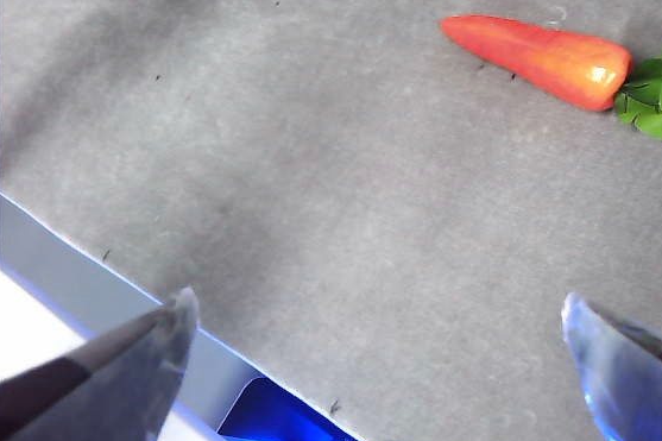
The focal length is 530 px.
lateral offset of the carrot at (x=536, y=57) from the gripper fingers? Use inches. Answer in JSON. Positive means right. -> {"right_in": 3.8}
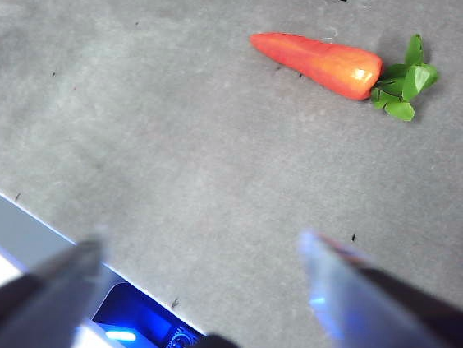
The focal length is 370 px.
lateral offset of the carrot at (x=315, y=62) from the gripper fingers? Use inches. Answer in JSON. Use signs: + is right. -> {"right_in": 4.0}
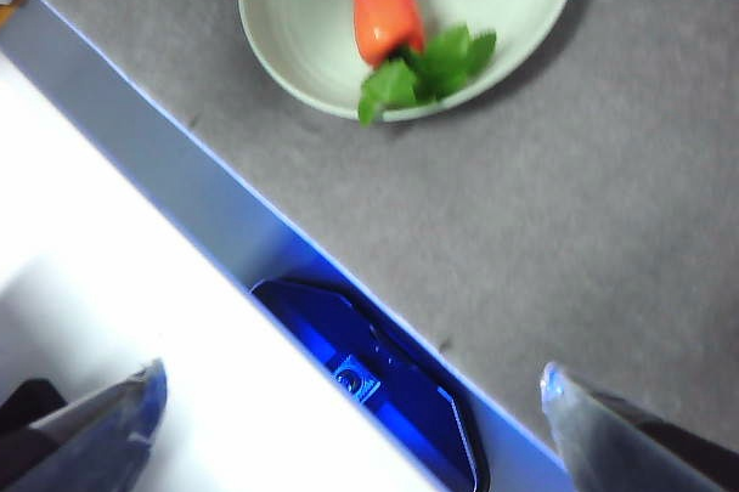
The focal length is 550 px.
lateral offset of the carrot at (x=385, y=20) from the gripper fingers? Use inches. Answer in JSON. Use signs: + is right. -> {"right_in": 0.6}
